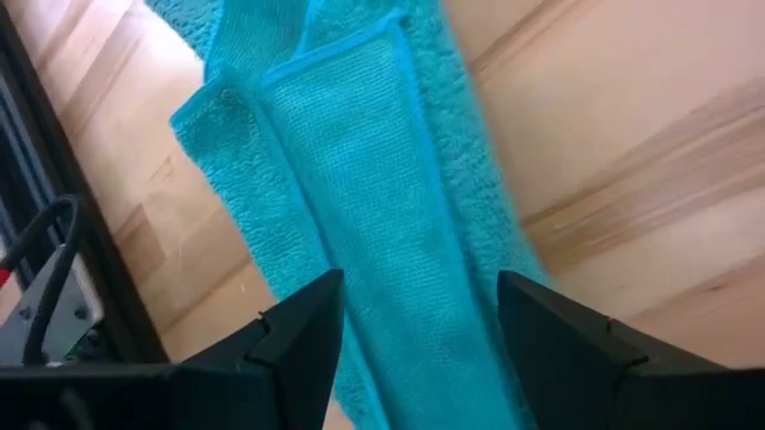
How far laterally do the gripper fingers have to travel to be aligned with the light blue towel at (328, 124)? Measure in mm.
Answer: left by 32 mm
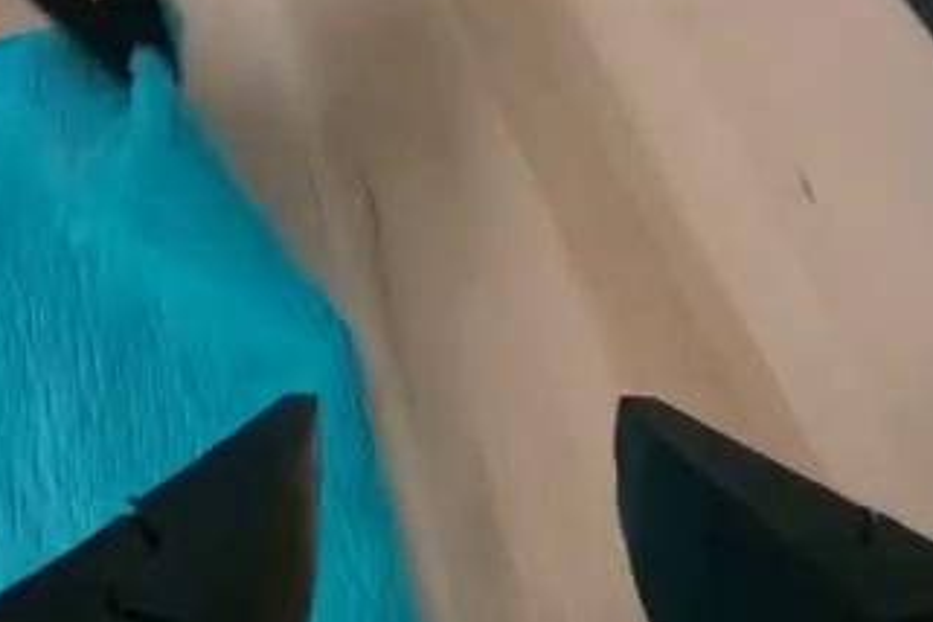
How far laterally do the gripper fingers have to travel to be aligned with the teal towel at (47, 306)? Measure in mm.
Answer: left by 90 mm
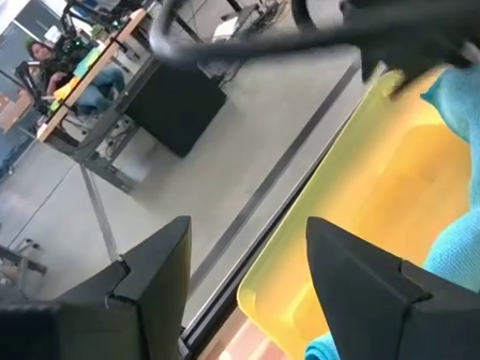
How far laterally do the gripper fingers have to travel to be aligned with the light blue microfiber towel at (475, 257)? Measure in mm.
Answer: right by 134 mm
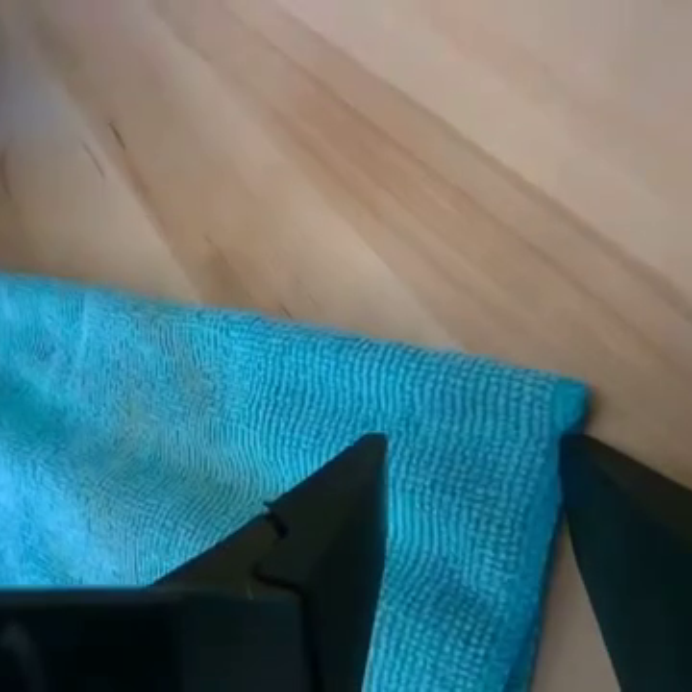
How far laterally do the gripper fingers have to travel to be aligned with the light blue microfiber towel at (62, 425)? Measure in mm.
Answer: left by 114 mm
